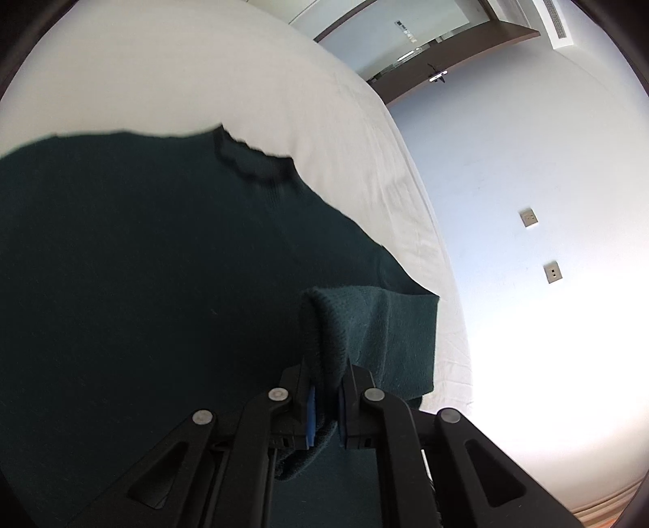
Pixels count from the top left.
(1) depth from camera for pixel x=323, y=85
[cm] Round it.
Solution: About 50 cm.
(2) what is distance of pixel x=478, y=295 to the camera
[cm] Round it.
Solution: About 117 cm.
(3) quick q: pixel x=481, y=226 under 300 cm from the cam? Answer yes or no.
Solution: Yes.
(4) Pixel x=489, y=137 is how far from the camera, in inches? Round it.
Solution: About 46 in.
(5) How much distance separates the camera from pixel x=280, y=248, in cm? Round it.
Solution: About 23 cm.
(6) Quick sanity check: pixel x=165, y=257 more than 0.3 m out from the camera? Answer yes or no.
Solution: No.
